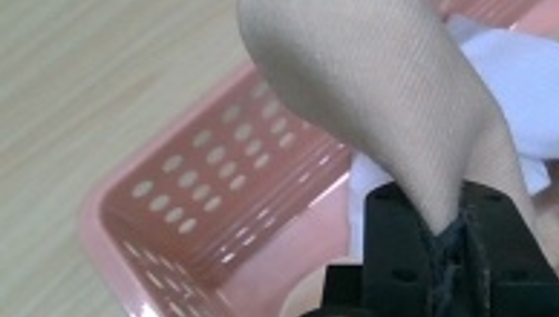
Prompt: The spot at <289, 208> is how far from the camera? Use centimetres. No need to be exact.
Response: roughly 31 cm

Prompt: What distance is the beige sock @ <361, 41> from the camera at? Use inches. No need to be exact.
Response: roughly 4 in

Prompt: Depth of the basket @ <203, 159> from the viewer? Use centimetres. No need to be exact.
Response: roughly 27 cm

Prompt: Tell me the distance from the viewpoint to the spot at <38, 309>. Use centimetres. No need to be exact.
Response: roughly 32 cm

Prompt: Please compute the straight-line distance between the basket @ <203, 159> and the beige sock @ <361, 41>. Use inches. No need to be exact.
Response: roughly 7 in

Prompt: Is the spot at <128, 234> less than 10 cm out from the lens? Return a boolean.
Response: false

